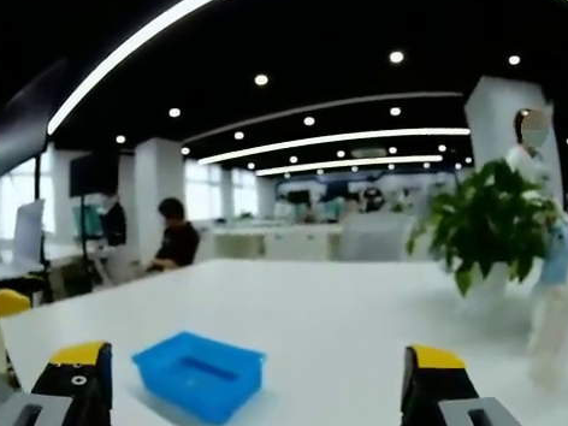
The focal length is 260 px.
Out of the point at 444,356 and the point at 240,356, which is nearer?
the point at 444,356

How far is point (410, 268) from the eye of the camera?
927mm

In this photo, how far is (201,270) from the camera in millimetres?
1114

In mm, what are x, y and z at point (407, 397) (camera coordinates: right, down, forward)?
(49, 68, 69)

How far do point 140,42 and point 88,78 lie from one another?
2.424 ft

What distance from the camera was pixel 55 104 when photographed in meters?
1.956

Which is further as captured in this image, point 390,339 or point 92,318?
point 92,318

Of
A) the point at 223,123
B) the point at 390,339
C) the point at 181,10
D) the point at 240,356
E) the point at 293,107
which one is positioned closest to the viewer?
the point at 240,356

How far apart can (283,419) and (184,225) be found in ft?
6.718

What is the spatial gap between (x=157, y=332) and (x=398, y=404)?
1.630 ft

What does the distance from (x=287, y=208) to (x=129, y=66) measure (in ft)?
12.616

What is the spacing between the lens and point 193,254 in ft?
6.960

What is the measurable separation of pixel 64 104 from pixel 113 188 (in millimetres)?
1526

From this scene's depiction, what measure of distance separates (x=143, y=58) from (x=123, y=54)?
0.755 meters

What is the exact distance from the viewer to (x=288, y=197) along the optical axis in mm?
5178

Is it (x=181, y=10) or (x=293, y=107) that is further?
(x=293, y=107)

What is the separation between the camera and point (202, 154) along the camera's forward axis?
17.069 ft

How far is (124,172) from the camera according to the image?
391.9cm

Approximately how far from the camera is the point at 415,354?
0.301ft

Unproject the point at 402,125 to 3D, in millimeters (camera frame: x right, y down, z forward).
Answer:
(2209, -1602, 4151)

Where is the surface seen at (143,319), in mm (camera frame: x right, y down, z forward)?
(-352, 272, 537)

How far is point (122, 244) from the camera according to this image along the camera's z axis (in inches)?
86.18

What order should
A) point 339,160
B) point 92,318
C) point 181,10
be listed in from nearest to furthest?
1. point 92,318
2. point 181,10
3. point 339,160
